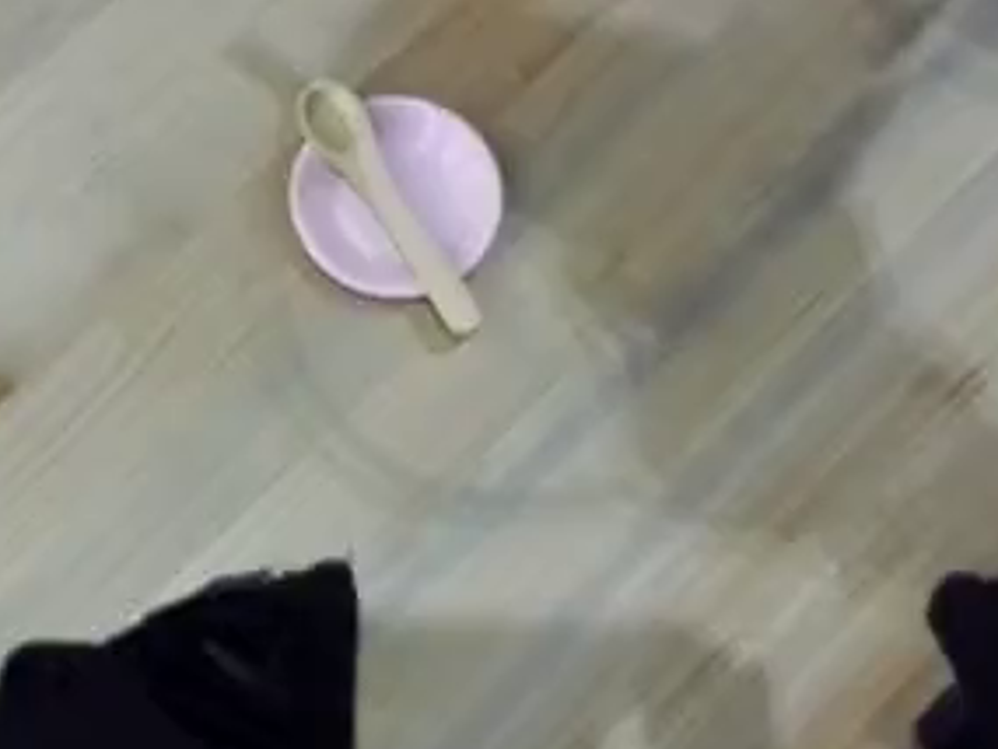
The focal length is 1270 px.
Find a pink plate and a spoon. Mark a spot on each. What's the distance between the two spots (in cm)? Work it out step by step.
Pink plate: pixel (435, 152), depth ≈ 48.1 cm
Spoon: pixel (327, 113), depth ≈ 48.3 cm
Difference across the image ≈ 4.4 cm
Depth difference = 48.3 - 48.1 = 0.2 cm
Total distance = sqrt(difference across the image^2 + depth difference^2) = sqrt(4.4^2 + 0.2^2) = 4.4 cm
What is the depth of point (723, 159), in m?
0.493
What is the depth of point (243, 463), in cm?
46.7
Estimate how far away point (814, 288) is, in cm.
48.7
